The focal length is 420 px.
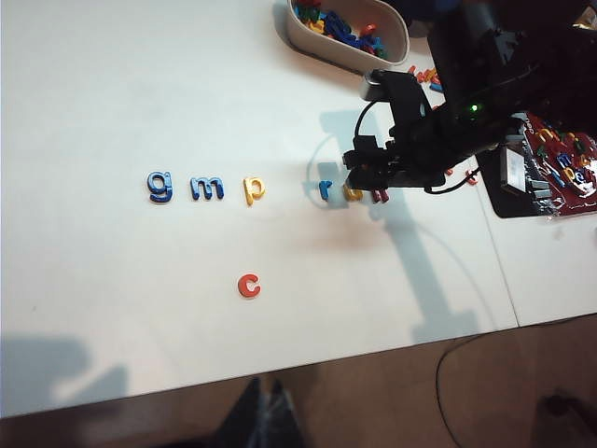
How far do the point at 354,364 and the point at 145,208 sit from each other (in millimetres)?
983

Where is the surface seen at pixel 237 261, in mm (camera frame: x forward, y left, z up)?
(448, 73, -39)

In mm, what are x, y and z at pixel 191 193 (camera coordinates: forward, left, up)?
(452, 123, 34)

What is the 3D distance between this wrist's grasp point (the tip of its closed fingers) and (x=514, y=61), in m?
0.314

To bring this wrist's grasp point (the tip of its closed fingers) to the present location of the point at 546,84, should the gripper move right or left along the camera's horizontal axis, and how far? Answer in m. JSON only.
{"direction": "right", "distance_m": 0.176}

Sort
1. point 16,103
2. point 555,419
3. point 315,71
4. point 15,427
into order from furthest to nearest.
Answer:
point 555,419 > point 15,427 > point 315,71 > point 16,103

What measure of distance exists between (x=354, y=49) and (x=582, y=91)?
34.3 centimetres

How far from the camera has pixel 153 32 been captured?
0.502m

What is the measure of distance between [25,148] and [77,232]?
3.74 inches

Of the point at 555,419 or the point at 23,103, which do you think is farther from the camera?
the point at 555,419

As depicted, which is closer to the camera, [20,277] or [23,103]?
[20,277]

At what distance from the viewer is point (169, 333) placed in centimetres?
39.6

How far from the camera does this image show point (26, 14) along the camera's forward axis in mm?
444

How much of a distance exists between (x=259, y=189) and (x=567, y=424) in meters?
1.601

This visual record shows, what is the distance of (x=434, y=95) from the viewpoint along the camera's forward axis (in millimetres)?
681

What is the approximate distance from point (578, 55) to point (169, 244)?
37.1 centimetres

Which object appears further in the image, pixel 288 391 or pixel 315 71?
pixel 288 391

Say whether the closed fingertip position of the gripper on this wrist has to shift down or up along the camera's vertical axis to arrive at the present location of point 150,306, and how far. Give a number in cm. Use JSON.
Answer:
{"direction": "down", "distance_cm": 3.8}

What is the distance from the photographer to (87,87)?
1.458ft

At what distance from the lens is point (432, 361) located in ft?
4.470

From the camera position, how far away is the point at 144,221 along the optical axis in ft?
1.384

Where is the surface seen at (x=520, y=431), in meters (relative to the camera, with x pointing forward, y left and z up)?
(1.410, -0.708, -0.685)

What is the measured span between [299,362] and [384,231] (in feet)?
0.661

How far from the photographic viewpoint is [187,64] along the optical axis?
0.505 meters

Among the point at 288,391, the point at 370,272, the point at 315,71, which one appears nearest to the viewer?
the point at 370,272

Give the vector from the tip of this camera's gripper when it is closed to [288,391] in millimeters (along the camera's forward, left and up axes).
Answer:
(1063, 39, -416)

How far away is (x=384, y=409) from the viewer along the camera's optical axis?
124.5cm
